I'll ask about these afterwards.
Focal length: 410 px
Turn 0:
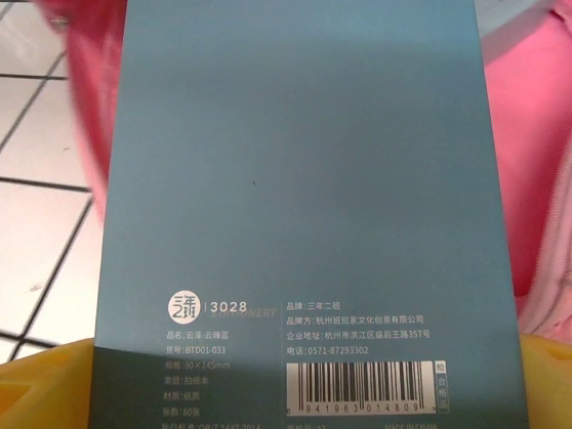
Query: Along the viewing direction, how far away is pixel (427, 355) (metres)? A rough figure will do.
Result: The depth is 0.08 m.
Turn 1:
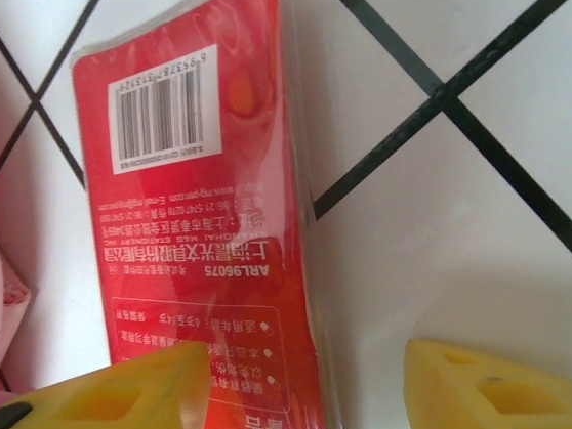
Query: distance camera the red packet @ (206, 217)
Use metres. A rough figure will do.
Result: Somewhere near 0.10 m.
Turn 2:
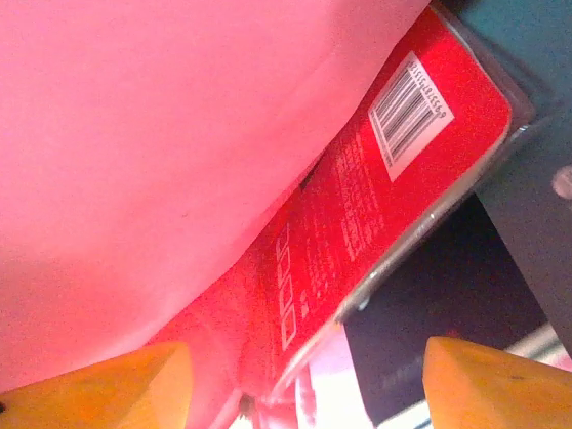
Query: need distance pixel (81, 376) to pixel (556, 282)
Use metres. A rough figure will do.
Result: Estimated: 0.10 m.
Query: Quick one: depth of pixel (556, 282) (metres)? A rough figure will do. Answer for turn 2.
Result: Looks like 0.09 m.
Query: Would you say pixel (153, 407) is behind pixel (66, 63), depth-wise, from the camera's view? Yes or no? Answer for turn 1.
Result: No.
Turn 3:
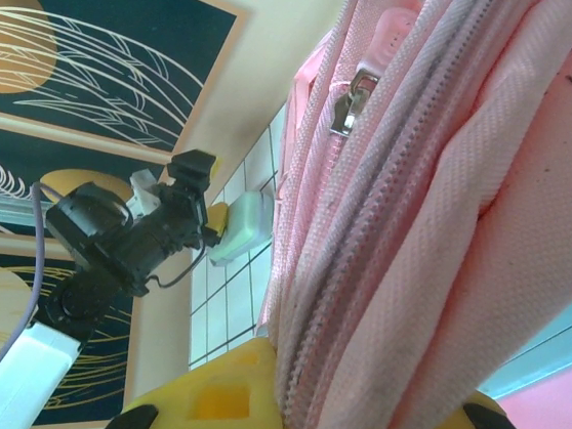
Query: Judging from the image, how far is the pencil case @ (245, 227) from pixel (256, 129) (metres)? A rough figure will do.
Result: Best guess: 0.20 m.
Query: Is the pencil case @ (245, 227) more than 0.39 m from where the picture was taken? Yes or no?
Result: Yes.
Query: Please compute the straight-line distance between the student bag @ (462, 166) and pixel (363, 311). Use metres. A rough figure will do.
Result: Roughly 0.03 m in a straight line.
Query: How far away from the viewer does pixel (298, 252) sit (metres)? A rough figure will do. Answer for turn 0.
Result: I'd say 0.09 m.
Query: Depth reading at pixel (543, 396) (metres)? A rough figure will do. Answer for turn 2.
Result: It's 0.07 m away.
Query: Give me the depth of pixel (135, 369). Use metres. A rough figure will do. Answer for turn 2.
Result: The camera is 0.08 m from pixel (135, 369).
